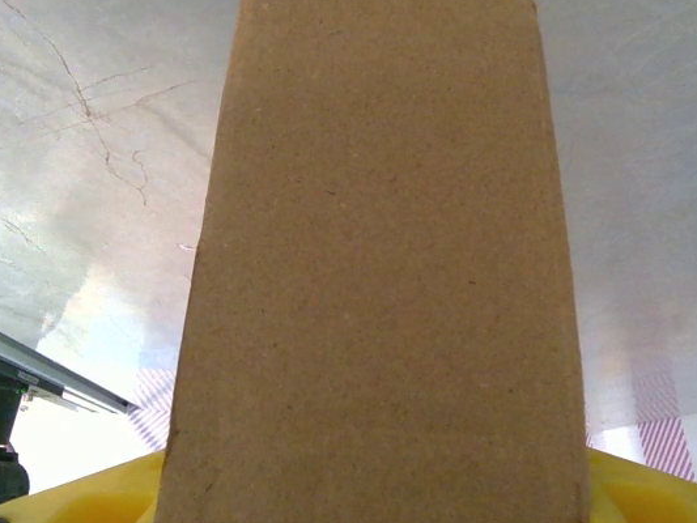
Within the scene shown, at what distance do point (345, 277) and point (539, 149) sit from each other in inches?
1.37

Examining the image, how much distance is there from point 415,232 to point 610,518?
4.4 cm

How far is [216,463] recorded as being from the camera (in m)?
0.062

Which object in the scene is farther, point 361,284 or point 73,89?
point 73,89

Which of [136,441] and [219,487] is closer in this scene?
[219,487]

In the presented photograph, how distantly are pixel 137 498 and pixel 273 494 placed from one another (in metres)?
0.022

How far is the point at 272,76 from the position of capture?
0.261 feet

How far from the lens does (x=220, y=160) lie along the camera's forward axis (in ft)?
0.246

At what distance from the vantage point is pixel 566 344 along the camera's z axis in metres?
0.066

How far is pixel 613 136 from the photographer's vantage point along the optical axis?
145 millimetres

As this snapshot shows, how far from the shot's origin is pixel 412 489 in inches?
2.40

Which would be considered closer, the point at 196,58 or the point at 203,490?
the point at 203,490

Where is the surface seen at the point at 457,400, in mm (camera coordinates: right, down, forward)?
(14, 18, 64)

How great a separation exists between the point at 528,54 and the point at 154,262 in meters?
0.205

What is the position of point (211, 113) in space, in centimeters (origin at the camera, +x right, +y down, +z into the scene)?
(-3.8, -4.1, 14.5)

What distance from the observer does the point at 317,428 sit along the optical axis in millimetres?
63

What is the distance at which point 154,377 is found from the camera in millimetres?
510

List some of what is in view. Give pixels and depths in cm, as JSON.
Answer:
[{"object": "paper box", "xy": [372, 277], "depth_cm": 7.0}]
